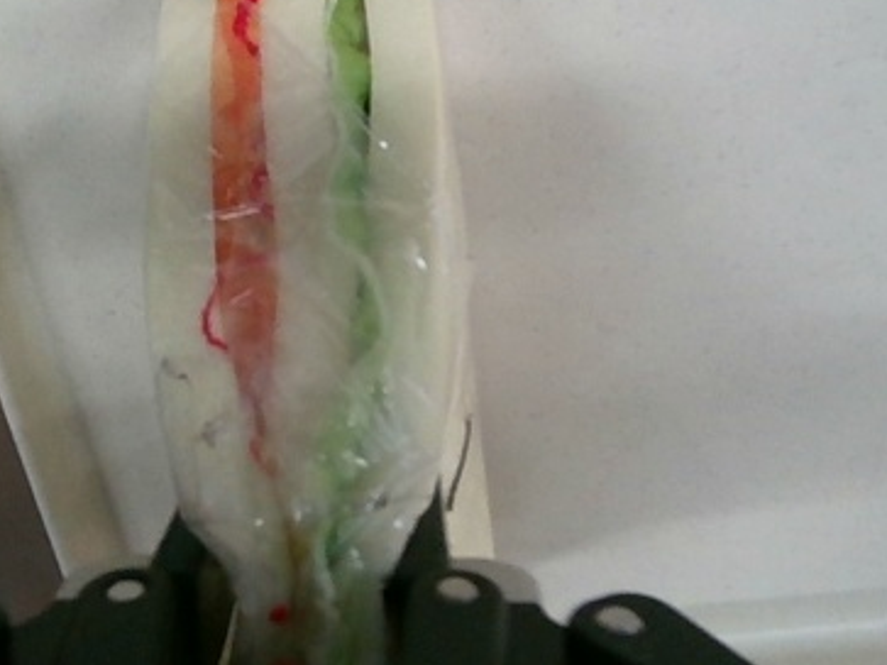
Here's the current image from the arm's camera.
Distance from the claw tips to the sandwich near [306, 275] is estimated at 5.2 centimeters.
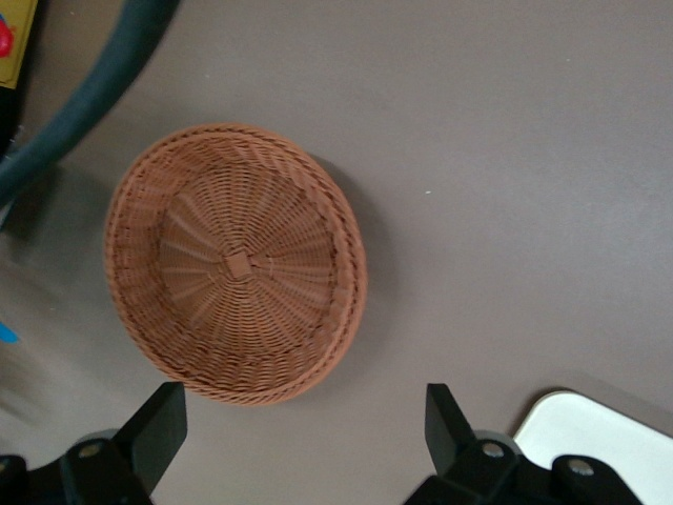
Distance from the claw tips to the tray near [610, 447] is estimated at 39.7 centimeters.
